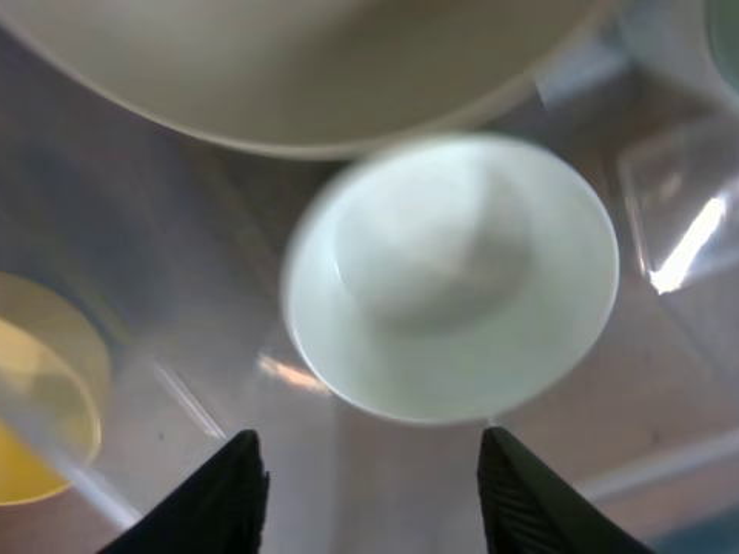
Is pixel 300,205 nearer than 0.5 metres to the camera or not?
yep

Is pixel 145,277 nearer than 0.2 metres to the camera or not?
nope

Is pixel 96,150 nearer than 0.1 metres to the camera or not?
nope

Is pixel 142,388 nearer than 0.6 metres to the camera or not?
yep

